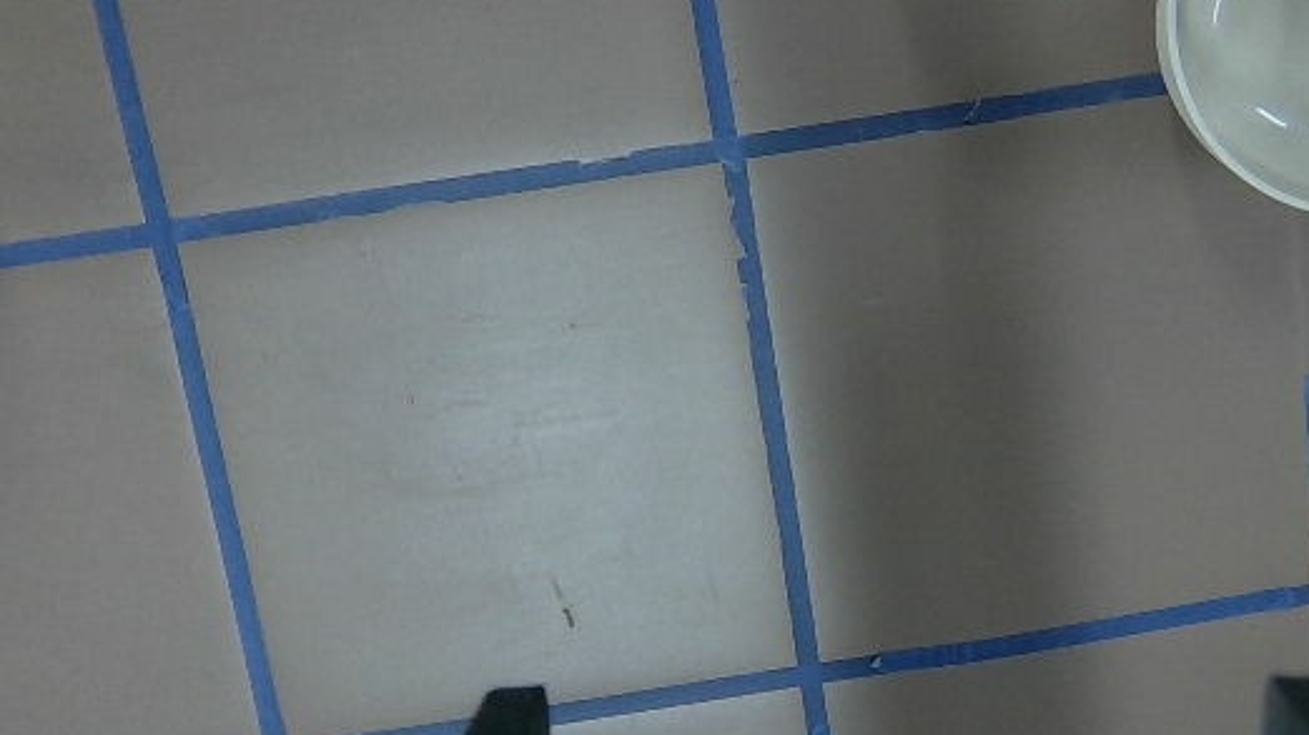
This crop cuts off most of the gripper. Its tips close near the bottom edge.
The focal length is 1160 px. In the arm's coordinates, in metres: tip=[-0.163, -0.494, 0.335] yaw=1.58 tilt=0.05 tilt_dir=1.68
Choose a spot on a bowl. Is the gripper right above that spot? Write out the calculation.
Bowl: pixel (1290, 81)
Going straight down, the gripper lands at: (803, 337)
Offset right in the picture ≈ 0.208 m
Offset up in the picture ≈ 0.104 m
Picture right, in the arm's axes = (cos(yaw), sin(yaw)) = (cos(1.58), sin(1.58)) = (-0.009, 1.000)
Picture up, in the arm's axes = (-sin(yaw), cos(yaw)) = (-1.000, -0.009)
Move = offset right × picture right + offset up × picture up = 0.208 × (-0.009, 1.000) + 0.104 × (-1.000, -0.009) = (-0.106, 0.207) m
New position = tip + move = (-0.163, -0.494) + (-0.106, 0.207) = (-0.269, -0.287) m
Length of the move = √((-0.106)² + 0.207²) = 0.233 m
Lined up (within 0.02 m)? 0.233 ≥ 0.02, so no
